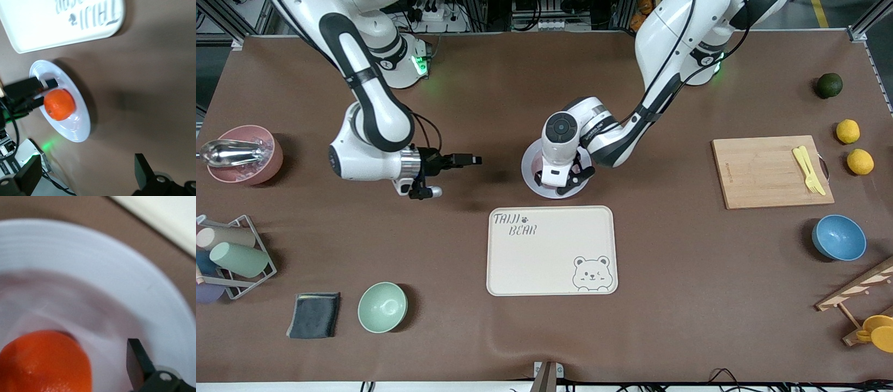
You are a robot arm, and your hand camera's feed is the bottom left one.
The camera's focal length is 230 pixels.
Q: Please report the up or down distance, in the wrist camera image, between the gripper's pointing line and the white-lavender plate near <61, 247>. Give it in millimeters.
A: Up 75 mm.
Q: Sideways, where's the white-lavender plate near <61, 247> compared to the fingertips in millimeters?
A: Right 2 mm.
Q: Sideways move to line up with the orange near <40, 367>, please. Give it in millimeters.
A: Left 9 mm.
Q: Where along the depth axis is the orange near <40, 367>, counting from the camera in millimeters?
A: Approximately 131 mm.
